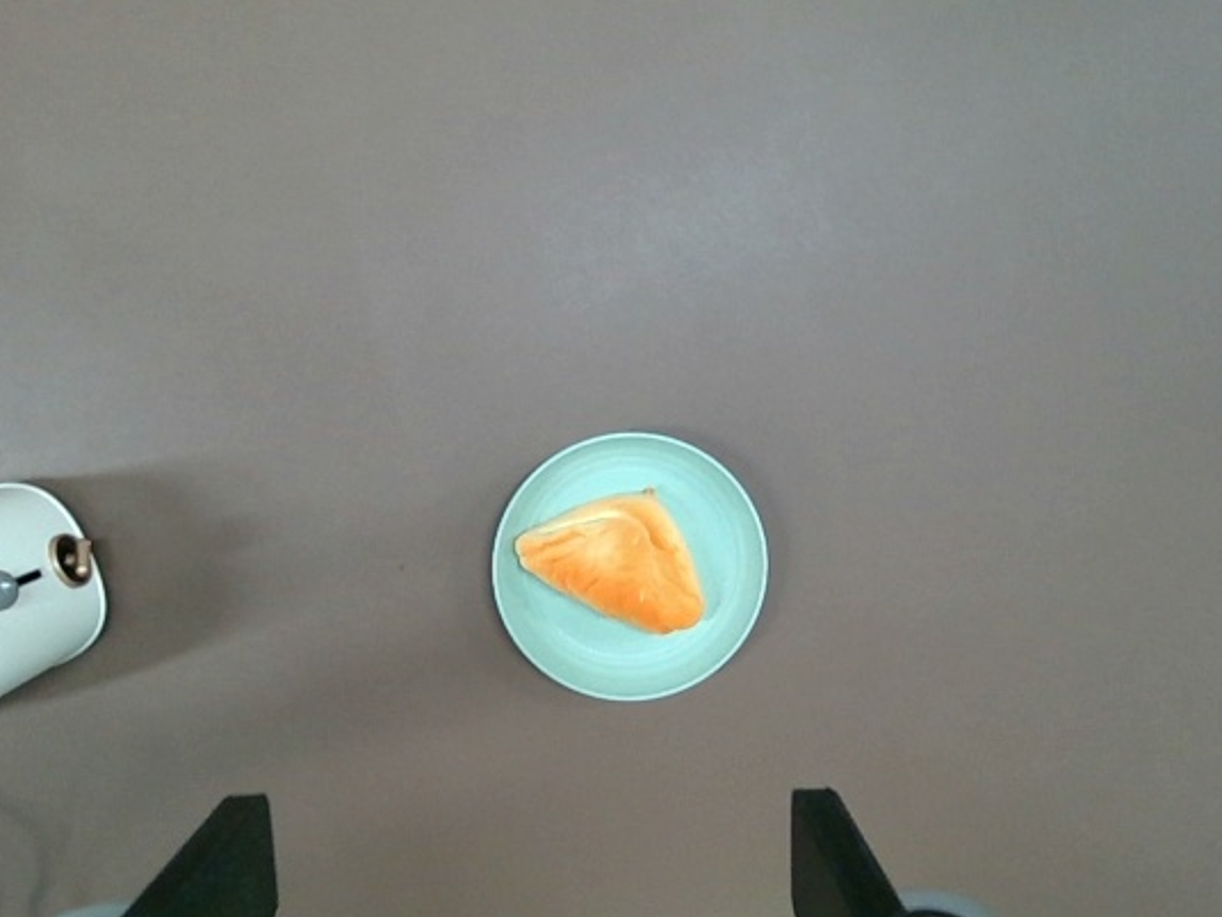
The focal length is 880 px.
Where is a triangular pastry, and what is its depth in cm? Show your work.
Pixel: (614, 566)
Opposite edges: (560, 592), (690, 548)
Apparent size = sqrt((690 - 560)^2 + (592 - 548)^2) = 137 px
True size ≈ 9.9 cm
Distance from the camera = focal length * true size / apparent size = 880 * 9.9 / 137 = 63.6 cm
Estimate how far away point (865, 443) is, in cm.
65.3
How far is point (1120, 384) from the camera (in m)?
0.653
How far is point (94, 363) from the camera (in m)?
0.628
